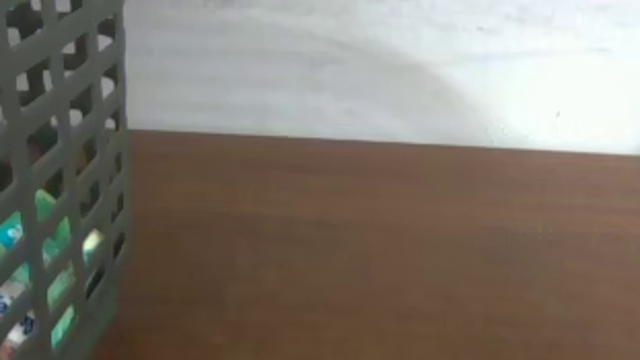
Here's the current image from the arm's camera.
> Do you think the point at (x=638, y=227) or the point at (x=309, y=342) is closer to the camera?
Going with the point at (x=309, y=342).
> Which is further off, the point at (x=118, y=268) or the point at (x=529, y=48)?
The point at (x=529, y=48) is farther.
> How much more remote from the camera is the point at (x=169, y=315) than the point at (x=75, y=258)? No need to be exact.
Something like 4 inches.
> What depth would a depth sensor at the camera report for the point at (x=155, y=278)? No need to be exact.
Maybe 17 inches.
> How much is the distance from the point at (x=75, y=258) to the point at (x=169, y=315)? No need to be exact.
I get 4 inches.
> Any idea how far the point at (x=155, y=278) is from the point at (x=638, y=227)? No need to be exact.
About 14 inches apart.
